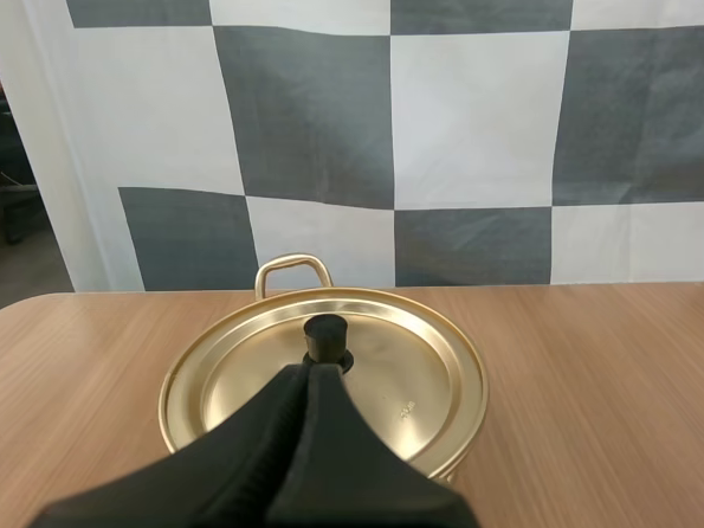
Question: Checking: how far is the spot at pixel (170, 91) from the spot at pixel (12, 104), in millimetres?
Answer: 158 millimetres

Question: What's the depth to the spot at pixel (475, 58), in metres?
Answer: 0.41 metres

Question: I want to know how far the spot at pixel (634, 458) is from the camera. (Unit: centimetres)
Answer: 27 centimetres

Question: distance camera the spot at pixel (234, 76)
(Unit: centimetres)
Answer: 43 centimetres

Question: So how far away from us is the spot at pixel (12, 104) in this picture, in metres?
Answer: 0.45 metres

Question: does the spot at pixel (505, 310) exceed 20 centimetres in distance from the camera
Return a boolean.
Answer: true

